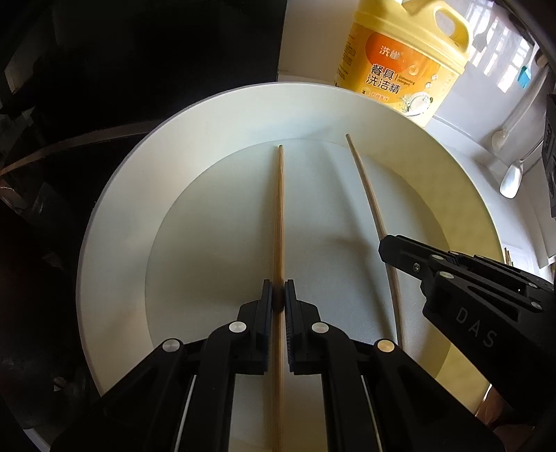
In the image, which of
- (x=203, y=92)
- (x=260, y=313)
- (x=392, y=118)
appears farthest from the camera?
(x=203, y=92)

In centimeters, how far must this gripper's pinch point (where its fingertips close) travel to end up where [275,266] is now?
1.4

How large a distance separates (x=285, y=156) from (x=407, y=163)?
11.8cm

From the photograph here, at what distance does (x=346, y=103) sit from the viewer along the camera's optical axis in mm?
150

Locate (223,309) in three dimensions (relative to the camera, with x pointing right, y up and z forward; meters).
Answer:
(-0.033, -0.047, 0.121)

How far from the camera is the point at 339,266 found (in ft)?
0.459

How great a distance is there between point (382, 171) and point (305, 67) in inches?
6.96

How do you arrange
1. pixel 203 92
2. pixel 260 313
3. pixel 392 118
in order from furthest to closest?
1. pixel 203 92
2. pixel 392 118
3. pixel 260 313

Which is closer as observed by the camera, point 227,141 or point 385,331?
point 385,331

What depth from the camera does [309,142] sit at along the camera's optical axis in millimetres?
180

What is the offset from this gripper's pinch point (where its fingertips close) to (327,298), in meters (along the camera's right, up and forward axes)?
(0.032, -0.008, 0.000)

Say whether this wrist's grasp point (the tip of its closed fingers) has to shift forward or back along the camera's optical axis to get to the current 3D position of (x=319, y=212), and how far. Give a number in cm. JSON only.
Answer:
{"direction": "forward", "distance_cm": 2.4}

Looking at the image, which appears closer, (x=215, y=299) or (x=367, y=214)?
(x=215, y=299)

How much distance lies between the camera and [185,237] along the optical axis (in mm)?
136

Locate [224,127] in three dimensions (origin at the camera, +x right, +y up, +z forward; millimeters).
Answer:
(-40, 79, 143)

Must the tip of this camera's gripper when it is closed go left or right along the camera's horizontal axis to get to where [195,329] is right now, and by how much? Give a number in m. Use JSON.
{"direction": "left", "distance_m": 0.050}

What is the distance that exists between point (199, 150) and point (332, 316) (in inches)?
5.80

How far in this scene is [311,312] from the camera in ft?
0.291

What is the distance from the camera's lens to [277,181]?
161 mm

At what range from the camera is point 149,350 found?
3.89 inches

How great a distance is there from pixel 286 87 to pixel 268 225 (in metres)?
0.107

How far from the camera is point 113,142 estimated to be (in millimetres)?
201

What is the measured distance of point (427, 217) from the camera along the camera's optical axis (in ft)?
0.556

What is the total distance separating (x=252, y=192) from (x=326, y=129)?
0.091 m

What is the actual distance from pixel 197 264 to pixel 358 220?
121 millimetres

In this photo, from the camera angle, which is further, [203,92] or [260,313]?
[203,92]

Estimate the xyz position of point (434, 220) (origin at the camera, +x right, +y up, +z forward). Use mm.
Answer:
(154, 12, 169)
